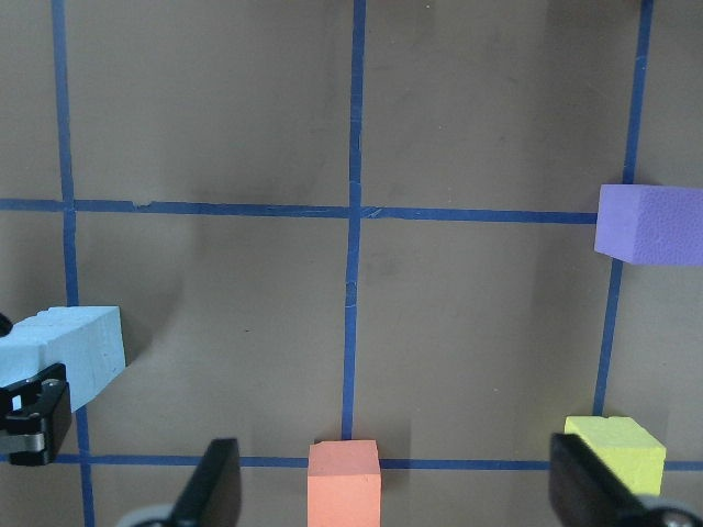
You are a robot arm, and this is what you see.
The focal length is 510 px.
<question>fingertips to the block at (343, 467), full move in tool frame pls
I need it in millimeters.</question>
<answer>Left by 22 mm / down by 148 mm / forward by 265 mm</answer>
